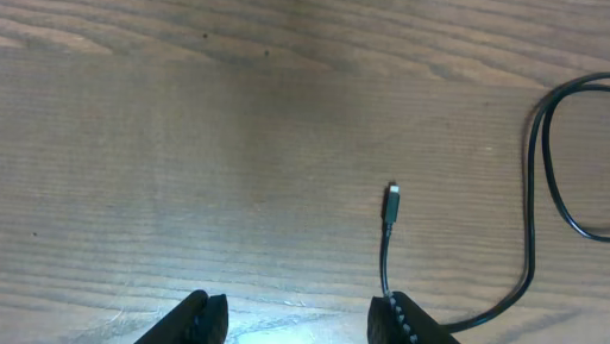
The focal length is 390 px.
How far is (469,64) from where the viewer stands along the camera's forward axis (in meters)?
0.313

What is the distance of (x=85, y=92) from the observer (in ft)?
0.883

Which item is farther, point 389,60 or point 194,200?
point 389,60

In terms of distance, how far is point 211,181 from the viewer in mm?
276

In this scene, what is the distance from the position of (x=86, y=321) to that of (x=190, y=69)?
0.189 metres

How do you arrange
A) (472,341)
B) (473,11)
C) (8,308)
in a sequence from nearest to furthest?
(8,308)
(472,341)
(473,11)

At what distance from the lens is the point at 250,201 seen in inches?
10.95

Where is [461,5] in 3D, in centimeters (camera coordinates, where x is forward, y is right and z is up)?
(31.7, 12.8, 13.6)

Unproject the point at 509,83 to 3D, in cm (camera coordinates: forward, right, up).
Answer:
(31.6, 16.6, 7.1)

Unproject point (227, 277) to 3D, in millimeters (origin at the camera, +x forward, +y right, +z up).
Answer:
(271, -55, -75)

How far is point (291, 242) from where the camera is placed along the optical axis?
11.01 inches

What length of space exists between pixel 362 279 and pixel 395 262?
2.8cm

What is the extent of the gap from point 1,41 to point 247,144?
0.185 m

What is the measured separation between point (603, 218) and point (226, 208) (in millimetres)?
304

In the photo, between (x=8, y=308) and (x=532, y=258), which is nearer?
(x=8, y=308)

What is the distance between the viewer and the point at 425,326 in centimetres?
7.5

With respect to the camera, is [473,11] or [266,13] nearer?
[266,13]

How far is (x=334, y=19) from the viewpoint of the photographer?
0.301 m

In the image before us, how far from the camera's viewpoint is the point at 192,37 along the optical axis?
28.4 cm

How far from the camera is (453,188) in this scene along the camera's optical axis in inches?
11.86

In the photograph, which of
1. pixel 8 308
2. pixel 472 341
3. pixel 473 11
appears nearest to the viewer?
pixel 8 308

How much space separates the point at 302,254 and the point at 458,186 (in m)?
0.132

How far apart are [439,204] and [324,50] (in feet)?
0.483
